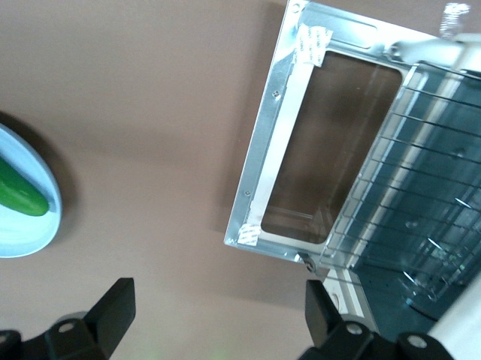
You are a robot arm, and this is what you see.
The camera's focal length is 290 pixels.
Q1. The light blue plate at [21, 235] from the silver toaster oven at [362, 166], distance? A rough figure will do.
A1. Around 48 centimeters.

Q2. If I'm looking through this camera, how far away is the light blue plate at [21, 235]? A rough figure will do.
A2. Around 42 centimeters.

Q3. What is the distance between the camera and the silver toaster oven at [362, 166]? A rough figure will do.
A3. Around 33 centimeters.

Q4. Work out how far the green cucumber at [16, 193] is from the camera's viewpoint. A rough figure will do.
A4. Around 36 centimeters.

